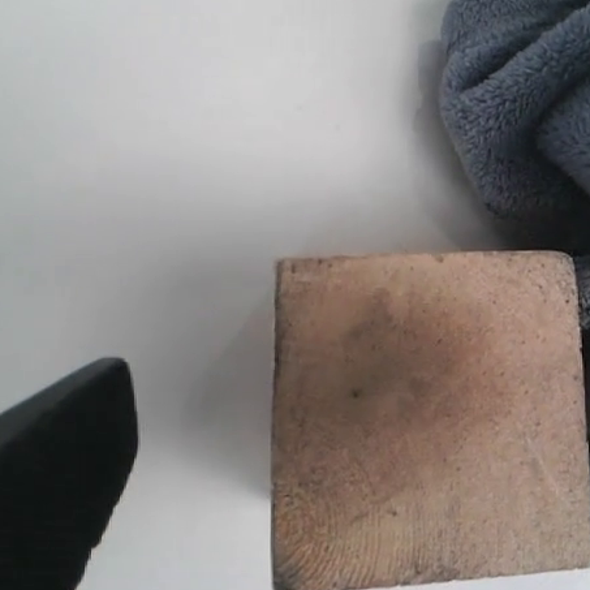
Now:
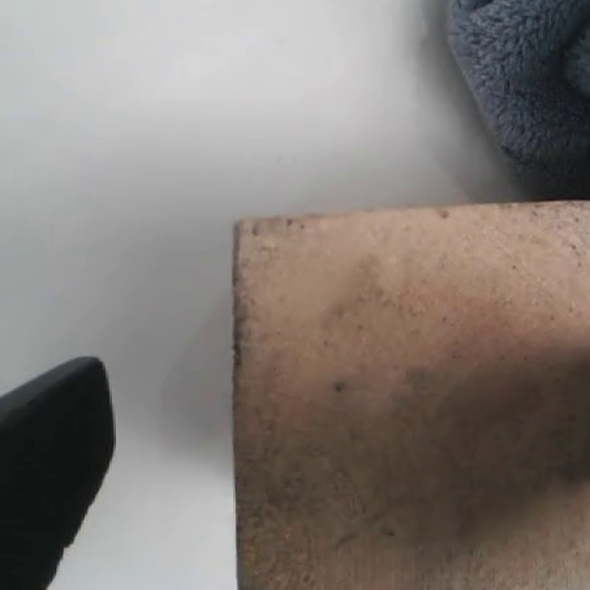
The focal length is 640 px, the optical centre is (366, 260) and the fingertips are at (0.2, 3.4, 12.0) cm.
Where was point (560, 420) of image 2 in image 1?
[529, 423]
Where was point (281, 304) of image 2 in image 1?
[312, 327]
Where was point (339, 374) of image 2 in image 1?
[356, 383]
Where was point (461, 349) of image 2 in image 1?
[452, 365]
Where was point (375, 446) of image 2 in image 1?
[383, 442]
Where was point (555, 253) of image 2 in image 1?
[526, 291]
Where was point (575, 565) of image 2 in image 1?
[539, 542]
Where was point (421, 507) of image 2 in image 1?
[418, 492]
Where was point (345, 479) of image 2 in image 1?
[359, 468]
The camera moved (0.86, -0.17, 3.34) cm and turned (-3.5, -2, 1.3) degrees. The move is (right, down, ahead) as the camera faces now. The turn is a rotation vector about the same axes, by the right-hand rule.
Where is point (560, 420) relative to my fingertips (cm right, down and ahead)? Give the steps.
In image 1: (529, 423)
Lens distortion: small
Without the rotation = (529, 423) rotated by (3.5, 2, -1.3) degrees = (554, 379)
Parallax in y = 379 − 420 = -41 px
Pixels from centre = 379 − 260 = 119 px
Depth = (focal length × move down − pixels from centre × move ahead) / parallax = (640 × (-0.17) − 119 × 3.34) / (-41) = (-108.8 − 397.46) / (-41) = -506.26 / (-41) = 12.3 cm
Right of the camera = (x − centre x) × depth / focal length = (560 − 366) × 12.3 / 640 = 3.7 cm
Down from the camera = (y − centre y) × depth / focal length = (420 − 260) × 12.3 / 640 = 3.1 cm
From the fingertips = (right, down, depth) − fingertips = (3.7, 3.1, 12.3) − (0.2, 3.4, 12.0) = (3.5, -0.3, 0.3) cm
Between the fingers? maybe
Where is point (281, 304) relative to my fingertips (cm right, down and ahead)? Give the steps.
In image 1: (312, 327)
Lens distortion: small
Without the rotation = (312, 327) rotated by (3.5, 2, -1.3) degrees = (336, 289)
Parallax in x = 336 − 281 = 55 px
Pixels from centre = 336 − 366 = -30 px
Depth = (focal length × move right − pixels from centre × move ahead) / parallax = (640 × 0.86 − (-30) × 3.34) / 55 = (550.4 − (-100.2)) / 55 = 650.6 / 55 = 11.8 cm
Right of the camera = (x − centre x) × depth / focal length = (281 − 366) × 11.8 / 640 = -1.6 cm
Down from the camera = (y − centre y) × depth / focal length = (304 − 260) × 11.8 / 640 = 0.8 cm
From the fingertips = (right, down, depth) − fingertips = (-1.6, 0.8, 11.8) − (0.2, 3.4, 12.0) = (-1.8, -2.6, -0.2) cm
Between the fingers? no
